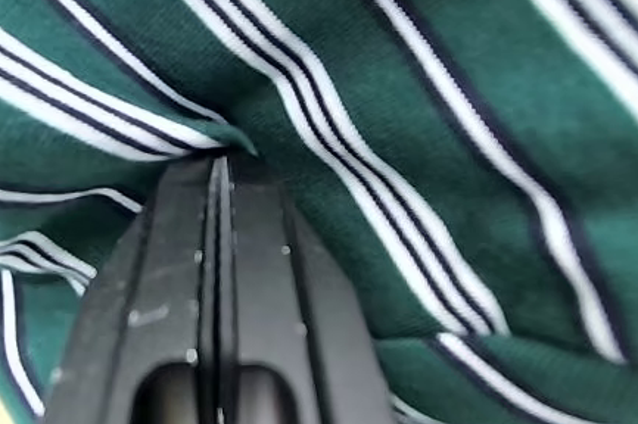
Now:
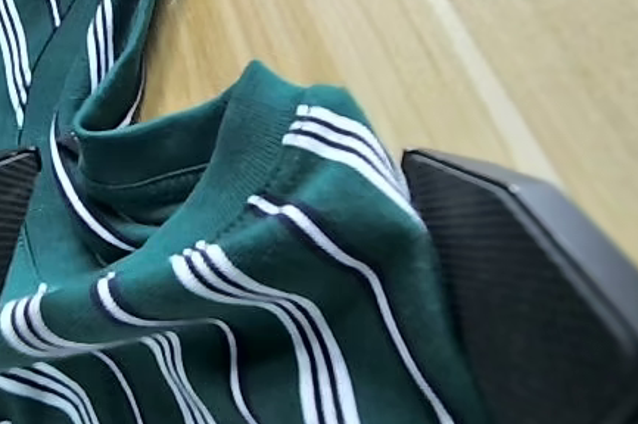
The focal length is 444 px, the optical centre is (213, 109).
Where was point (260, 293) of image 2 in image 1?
moved
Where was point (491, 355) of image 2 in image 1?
on the gripper
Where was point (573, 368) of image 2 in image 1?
on the gripper
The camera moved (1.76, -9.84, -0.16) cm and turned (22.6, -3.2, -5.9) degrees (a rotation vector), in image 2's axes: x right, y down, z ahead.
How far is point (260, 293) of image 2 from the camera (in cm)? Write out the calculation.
Same point in image 1: it moved, so can't triangulate
Depth by eye ≈ 8.8 cm
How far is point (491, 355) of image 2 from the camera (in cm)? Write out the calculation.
Same point in image 1: it moves with the camera, so can't triangulate
Depth by eye ≈ 6.7 cm
